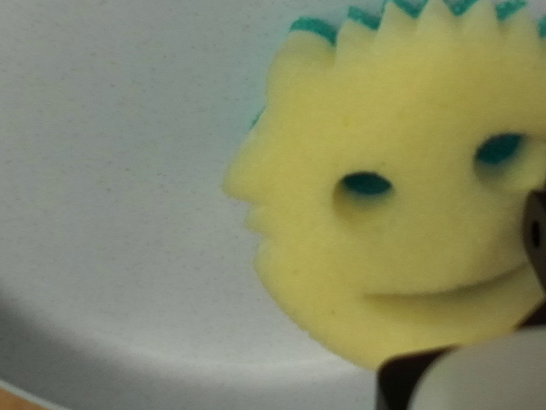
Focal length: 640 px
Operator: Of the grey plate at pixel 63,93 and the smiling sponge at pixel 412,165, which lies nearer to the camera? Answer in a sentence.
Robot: That's the smiling sponge.
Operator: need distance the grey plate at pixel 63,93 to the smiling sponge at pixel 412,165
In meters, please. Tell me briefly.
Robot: About 0.098 m apart.
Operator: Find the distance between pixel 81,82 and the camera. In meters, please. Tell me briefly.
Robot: 0.181 m, roughly.
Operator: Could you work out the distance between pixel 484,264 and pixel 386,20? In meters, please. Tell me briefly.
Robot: About 0.067 m.
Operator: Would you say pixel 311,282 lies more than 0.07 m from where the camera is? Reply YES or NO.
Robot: YES
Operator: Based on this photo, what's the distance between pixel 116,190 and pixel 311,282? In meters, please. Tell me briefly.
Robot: Close to 0.068 m.
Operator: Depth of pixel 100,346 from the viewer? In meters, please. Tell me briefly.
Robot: 0.219 m or so.
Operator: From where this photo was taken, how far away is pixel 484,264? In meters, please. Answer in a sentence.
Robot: Its depth is about 0.161 m.
